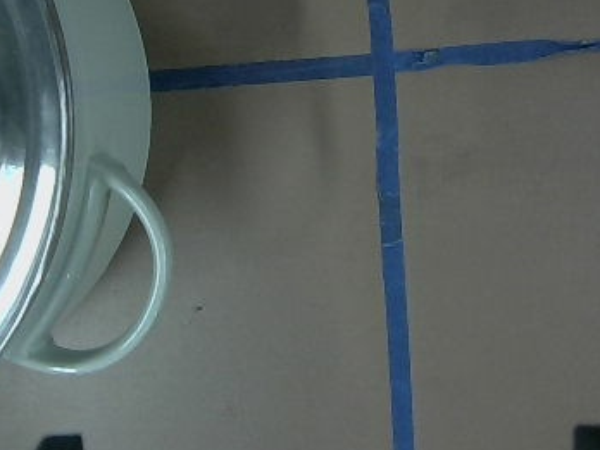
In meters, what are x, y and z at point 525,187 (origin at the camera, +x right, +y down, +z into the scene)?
(0.102, -0.018, 0.367)

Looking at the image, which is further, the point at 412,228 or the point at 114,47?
the point at 412,228

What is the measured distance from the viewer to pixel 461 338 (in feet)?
1.248

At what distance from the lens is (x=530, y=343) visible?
38.1cm

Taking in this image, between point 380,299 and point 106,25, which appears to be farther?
point 380,299

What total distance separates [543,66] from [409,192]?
0.270 ft

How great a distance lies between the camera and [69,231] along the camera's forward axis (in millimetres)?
251

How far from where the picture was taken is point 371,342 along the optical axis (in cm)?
38.1

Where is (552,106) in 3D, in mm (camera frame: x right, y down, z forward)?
(114, -54, 360)

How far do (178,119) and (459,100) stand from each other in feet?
0.420

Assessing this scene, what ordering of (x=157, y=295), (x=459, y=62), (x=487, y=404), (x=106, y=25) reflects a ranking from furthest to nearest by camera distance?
1. (x=487, y=404)
2. (x=459, y=62)
3. (x=106, y=25)
4. (x=157, y=295)

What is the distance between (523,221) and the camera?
37.0 centimetres

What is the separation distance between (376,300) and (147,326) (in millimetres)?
145

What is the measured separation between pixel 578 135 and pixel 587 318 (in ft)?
0.279

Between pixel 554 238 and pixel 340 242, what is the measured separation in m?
0.098

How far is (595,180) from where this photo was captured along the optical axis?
36.6 centimetres

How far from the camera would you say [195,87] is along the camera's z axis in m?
0.359

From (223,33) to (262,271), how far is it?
111 mm

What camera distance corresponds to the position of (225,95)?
1.180ft

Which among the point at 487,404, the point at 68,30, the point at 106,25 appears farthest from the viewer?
the point at 487,404

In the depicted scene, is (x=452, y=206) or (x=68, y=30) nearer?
(x=68, y=30)

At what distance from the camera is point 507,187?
0.367 meters

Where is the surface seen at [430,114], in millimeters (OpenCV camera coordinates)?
(59, -50, 361)
